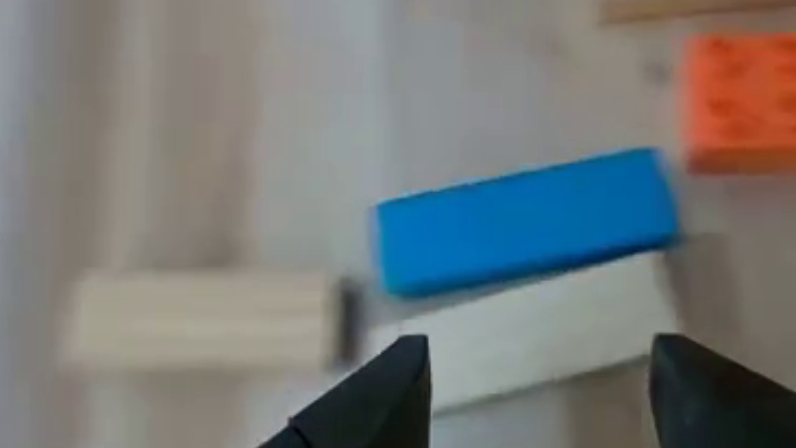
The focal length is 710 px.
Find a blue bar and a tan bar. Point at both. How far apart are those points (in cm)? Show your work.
Blue bar: pixel (529, 222), depth ≈ 18.0 cm
Tan bar: pixel (531, 333), depth ≈ 17.3 cm
Difference across the image ≈ 2.7 cm
Depth difference = 18.0 - 17.3 = 0.7 cm
Distance = sqrt(difference across the image^2 + depth difference^2) = sqrt(2.7^2 + 0.7^2) = 2.8 cm
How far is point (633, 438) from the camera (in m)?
0.178
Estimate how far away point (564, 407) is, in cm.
18.2
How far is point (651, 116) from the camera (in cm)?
19.8
